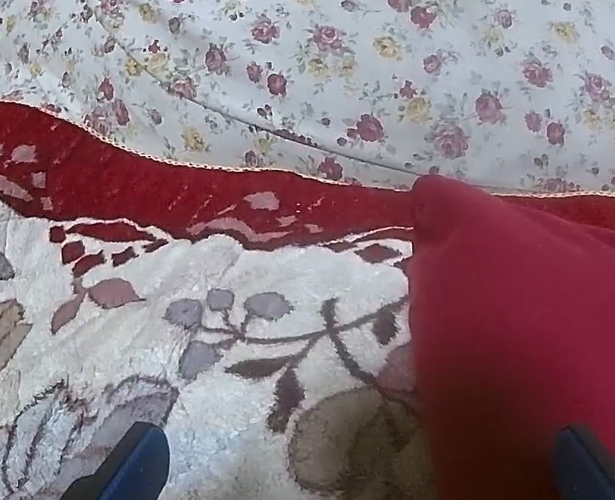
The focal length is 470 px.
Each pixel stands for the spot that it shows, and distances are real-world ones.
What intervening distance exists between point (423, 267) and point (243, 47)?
333 mm

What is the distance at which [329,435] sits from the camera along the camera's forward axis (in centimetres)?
19.2

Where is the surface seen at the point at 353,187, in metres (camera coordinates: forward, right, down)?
(0.416, 0.041, -0.057)

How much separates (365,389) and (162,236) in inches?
8.95

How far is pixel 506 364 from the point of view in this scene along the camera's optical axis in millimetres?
132

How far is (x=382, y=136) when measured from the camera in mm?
414

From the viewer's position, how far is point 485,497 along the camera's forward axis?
10.6 centimetres

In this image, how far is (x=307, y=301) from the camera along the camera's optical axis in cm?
27.0

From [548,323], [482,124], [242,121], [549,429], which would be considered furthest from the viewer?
[242,121]

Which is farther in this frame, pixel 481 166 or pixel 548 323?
pixel 481 166

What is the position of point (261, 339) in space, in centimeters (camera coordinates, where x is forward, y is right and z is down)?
(24.7, -2.5, 4.7)

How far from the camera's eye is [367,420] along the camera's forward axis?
0.20 meters

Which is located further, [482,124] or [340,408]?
[482,124]

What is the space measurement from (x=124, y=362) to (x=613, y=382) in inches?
8.96

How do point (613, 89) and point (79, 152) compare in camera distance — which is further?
point (79, 152)

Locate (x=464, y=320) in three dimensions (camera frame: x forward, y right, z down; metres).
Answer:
(0.150, 0.053, 0.024)

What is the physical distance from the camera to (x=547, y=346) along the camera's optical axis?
5.23 inches

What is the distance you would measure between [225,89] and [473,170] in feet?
0.81

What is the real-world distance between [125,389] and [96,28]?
428mm

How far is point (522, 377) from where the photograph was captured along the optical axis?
127 mm

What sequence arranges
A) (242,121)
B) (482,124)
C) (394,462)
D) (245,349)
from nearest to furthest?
1. (394,462)
2. (245,349)
3. (482,124)
4. (242,121)

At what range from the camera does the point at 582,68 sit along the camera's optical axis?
361 millimetres

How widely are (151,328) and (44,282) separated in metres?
0.15
